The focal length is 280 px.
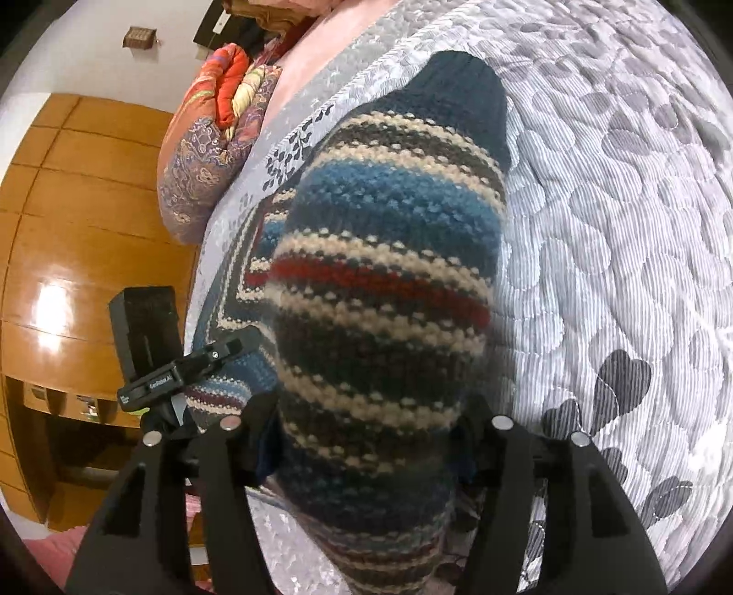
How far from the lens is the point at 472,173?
0.261 feet

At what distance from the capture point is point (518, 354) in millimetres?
116

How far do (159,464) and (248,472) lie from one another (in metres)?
0.027

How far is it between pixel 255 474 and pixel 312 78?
0.641 meters

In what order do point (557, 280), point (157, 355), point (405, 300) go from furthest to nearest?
point (157, 355) → point (557, 280) → point (405, 300)

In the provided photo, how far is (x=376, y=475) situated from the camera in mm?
75

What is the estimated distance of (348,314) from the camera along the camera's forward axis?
0.244ft

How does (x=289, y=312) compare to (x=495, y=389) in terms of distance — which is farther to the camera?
(x=495, y=389)

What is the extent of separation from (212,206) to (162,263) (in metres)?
1.301

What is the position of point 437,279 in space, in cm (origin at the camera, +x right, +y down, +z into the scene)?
(1.9, -0.6, 7.4)

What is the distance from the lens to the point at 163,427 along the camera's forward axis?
17.2 cm

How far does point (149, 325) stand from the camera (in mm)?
180

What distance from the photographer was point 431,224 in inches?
2.93

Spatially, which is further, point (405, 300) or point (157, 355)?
point (157, 355)

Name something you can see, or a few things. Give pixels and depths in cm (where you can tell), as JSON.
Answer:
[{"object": "folded colourful quilt", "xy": [215, 132], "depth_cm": 49.7}, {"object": "sweater", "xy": [384, 283], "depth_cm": 7.3}, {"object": "wooden wardrobe", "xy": [68, 206]}]

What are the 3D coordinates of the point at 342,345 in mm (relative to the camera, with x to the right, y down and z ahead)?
(-7, 12, 75)

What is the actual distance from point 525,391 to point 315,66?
691 mm

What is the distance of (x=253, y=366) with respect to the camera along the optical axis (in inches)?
7.05
